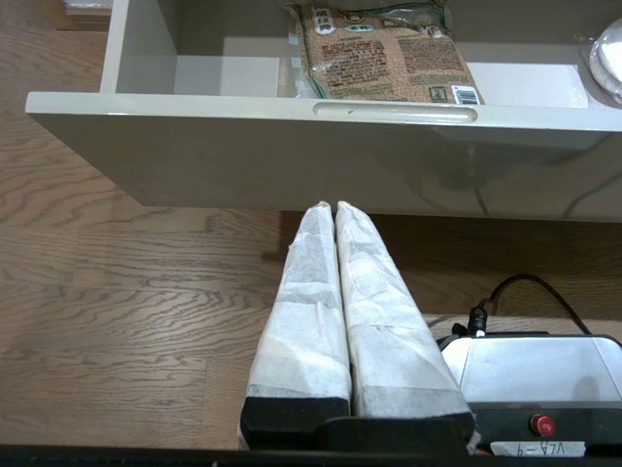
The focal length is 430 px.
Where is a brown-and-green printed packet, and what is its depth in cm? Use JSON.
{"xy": [381, 61], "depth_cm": 48.9}
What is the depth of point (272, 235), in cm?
93.7
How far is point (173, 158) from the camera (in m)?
0.400
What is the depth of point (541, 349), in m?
0.626
